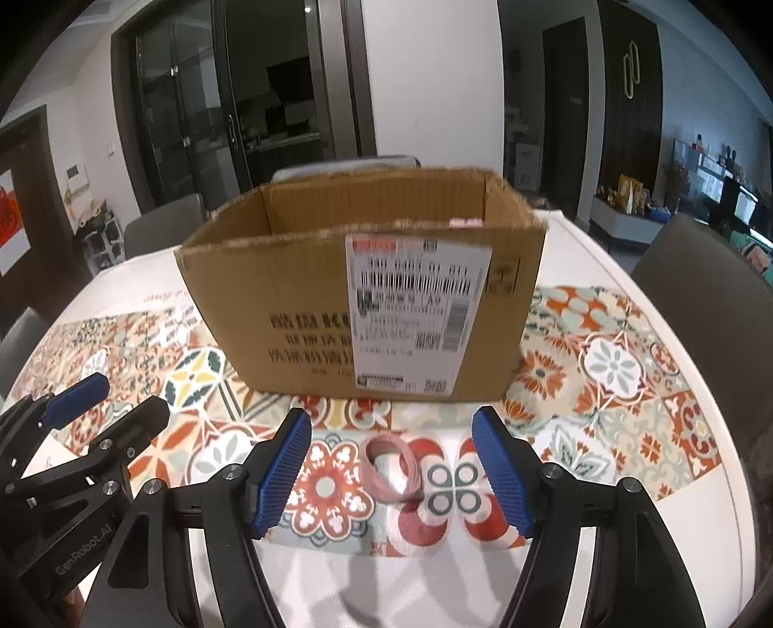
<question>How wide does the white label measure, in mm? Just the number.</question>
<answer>73</answer>
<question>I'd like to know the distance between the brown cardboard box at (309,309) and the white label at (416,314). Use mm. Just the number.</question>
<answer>64</answer>
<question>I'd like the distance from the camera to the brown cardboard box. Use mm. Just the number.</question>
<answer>176</answer>
